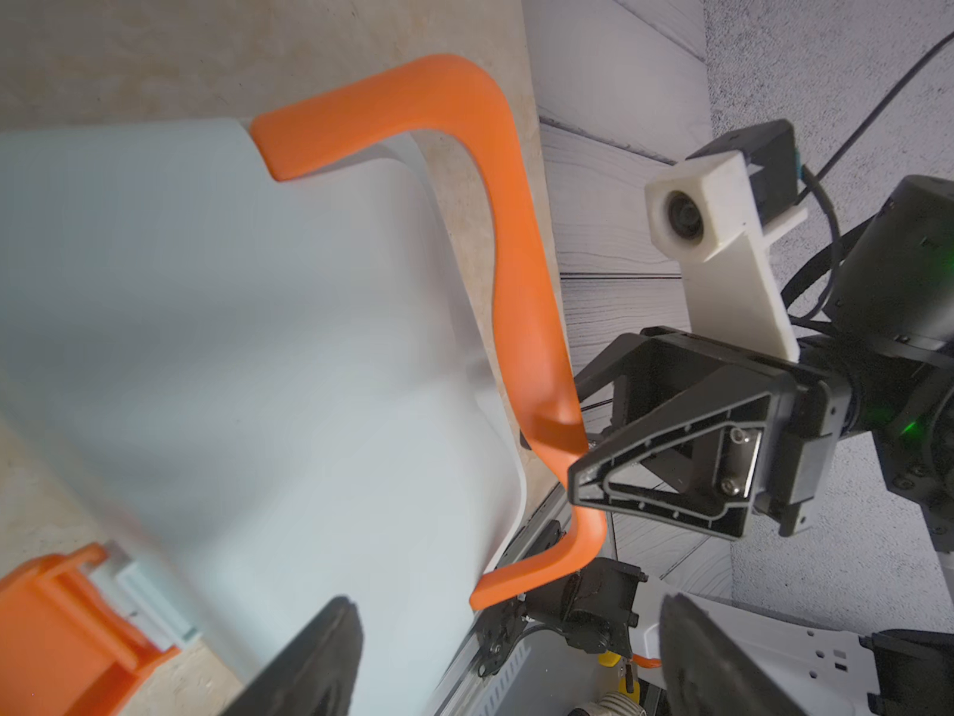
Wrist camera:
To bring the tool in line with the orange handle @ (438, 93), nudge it left.
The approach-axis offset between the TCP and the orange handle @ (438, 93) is 0.068 meters.
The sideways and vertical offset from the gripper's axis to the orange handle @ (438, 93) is 0.015 meters to the left and 0.102 meters up.
